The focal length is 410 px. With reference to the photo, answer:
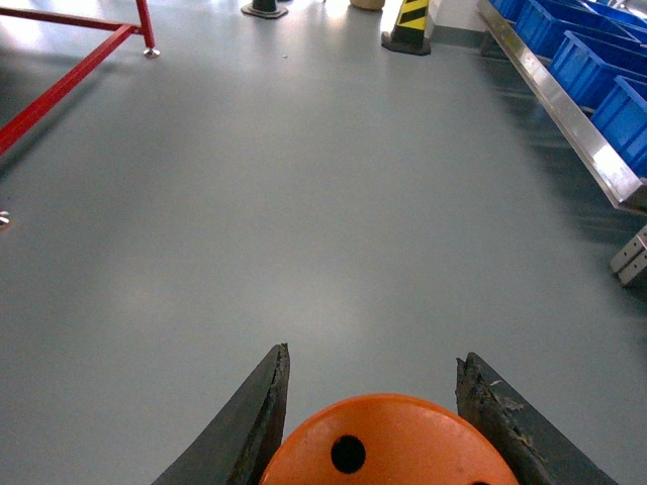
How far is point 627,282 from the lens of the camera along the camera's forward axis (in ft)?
4.718

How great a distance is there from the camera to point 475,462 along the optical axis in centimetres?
6.8

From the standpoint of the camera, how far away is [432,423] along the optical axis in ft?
0.235

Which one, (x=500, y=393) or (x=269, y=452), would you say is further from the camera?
(x=500, y=393)

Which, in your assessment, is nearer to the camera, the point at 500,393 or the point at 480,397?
the point at 480,397

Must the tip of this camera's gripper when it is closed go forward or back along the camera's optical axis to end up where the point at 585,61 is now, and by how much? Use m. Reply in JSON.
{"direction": "forward", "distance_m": 1.504}

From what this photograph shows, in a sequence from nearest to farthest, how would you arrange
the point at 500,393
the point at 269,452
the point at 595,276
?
the point at 269,452 < the point at 500,393 < the point at 595,276

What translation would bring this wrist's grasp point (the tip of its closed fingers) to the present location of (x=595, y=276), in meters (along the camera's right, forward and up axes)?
(0.982, 1.391, -0.067)

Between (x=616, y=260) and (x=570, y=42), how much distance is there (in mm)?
959

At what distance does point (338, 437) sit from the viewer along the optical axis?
67 millimetres

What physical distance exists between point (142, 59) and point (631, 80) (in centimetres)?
230.7

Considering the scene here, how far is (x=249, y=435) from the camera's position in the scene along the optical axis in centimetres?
6.7

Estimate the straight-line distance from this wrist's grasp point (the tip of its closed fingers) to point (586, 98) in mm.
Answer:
1919

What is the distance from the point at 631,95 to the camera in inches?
53.55

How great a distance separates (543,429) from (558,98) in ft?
6.428

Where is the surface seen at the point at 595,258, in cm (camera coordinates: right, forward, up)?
(103.5, 155.8, -2.3)

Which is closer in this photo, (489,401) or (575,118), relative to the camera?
(489,401)

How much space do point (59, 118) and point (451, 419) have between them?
7.089 ft

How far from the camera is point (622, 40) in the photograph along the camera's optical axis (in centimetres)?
194.4

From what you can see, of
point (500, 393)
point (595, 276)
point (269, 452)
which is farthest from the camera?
point (595, 276)

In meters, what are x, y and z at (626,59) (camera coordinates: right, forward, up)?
(1.347, 1.820, 0.878)

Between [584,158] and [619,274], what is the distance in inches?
17.54

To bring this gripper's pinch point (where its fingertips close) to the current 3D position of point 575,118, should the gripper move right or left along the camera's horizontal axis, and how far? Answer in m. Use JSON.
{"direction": "right", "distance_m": 0.948}

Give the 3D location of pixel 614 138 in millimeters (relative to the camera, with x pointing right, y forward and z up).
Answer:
(999, 1406, 398)

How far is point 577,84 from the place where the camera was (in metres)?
1.630

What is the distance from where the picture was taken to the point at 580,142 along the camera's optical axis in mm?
1507
